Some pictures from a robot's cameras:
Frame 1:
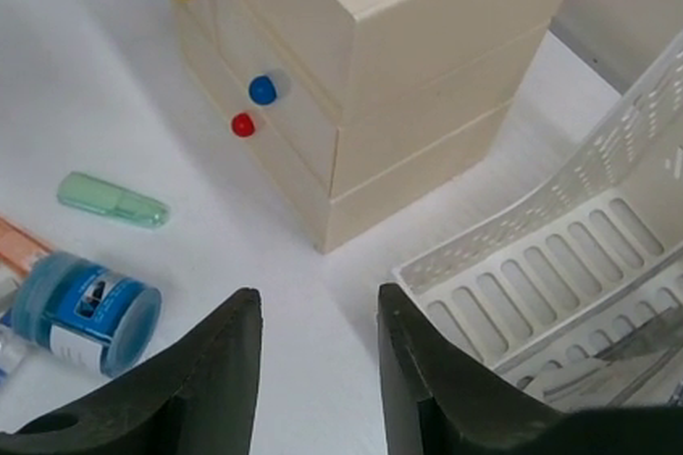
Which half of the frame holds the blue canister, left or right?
left
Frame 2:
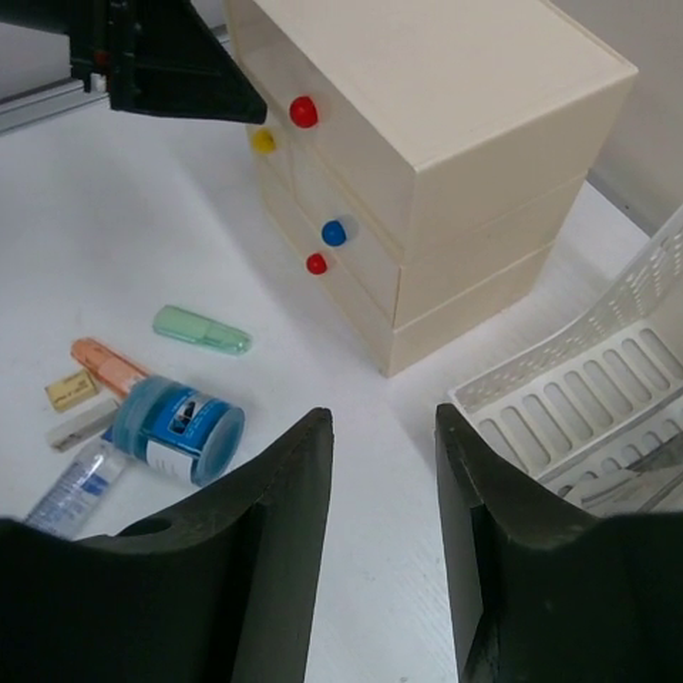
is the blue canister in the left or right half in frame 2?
left
